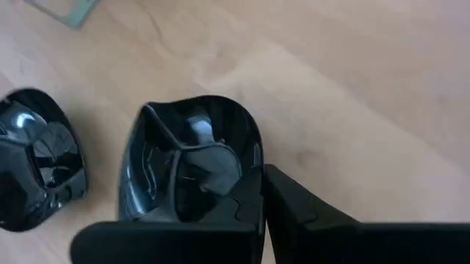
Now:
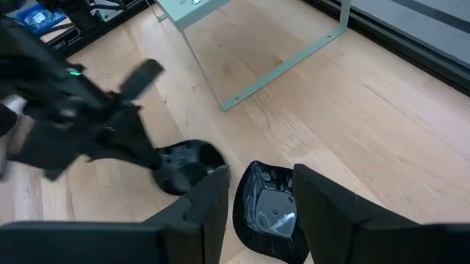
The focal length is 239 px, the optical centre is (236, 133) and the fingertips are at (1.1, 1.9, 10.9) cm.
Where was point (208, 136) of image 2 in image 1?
[60, 79]
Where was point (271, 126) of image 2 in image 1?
[162, 31]
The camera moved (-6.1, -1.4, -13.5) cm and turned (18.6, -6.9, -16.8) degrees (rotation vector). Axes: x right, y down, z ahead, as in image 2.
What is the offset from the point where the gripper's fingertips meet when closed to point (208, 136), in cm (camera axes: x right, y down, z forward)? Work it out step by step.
Match in image 1: (60, 79)
Lens distortion: small
With the camera's turn undone = (60, 79) rotated by (-18.6, 6.9, 16.8) degrees = (117, 119)
Disparity in x = 117 - 208 = -91 px
Pixels from centre = 117 - 236 = -119 px
Depth = (focal length * move right - pixels from centre * move ahead) / disparity = (239 * (-6.1) - (-119) * (-13.5)) / (-91) = (-1457.9 - 1606.5) / (-91) = -3064.4 / (-91) = 33.7 cm
Right of the camera = (x - centre x) * depth / focal length = (208 - 236) * 33.7 / 239 = -3.9 cm
Down from the camera = (y - centre y) * depth / focal length = (136 - 133) * 33.7 / 239 = 0.4 cm
From the fingertips = (right, down, depth) - fingertips = (-3.9, 0.4, 33.7) - (1.1, 1.9, 10.9) = (-5.0, -1.5, 22.8) cm
Would the fingertips close on that exact spot? no
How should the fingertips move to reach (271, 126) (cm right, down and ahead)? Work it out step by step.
Match in image 1: (162, 31)
Lens distortion: small
With the camera's turn undone = (162, 31) rotated by (-18.6, 6.9, 16.8) degrees = (216, 104)
Disparity in x = 216 - 271 = -55 px
Pixels from centre = 216 - 236 = -20 px
Depth = (focal length * move right - pixels from centre * move ahead) / disparity = (239 * (-6.1) - (-20) * (-13.5)) / (-55) = (-1457.9 - 270) / (-55) = -1727.9 / (-55) = 31.4 cm
Right of the camera = (x - centre x) * depth / focal length = (271 - 236) * 31.4 / 239 = 4.6 cm
Down from the camera = (y - centre y) * depth / focal length = (126 - 133) * 31.4 / 239 = -0.9 cm
From the fingertips = (right, down, depth) - fingertips = (4.6, -0.9, 31.4) - (1.1, 1.9, 10.9) = (3.5, -2.8, 20.5) cm
Would the fingertips close on that exact spot? no
